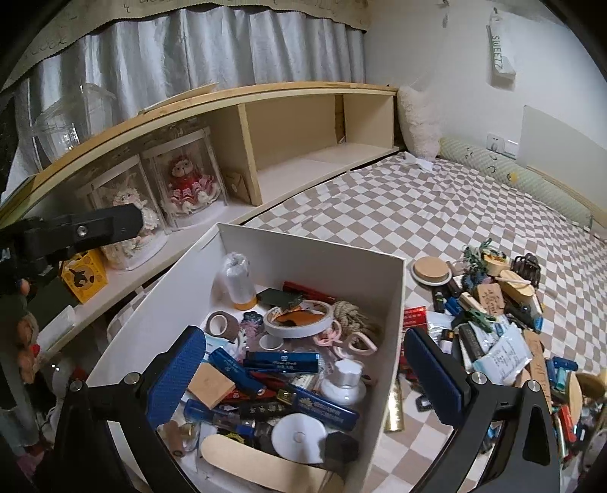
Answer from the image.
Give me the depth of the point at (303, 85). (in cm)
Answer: 45
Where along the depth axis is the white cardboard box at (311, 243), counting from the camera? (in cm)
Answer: 29
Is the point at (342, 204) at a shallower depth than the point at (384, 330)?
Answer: no
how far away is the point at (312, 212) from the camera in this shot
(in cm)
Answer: 55
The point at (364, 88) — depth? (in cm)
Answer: 60
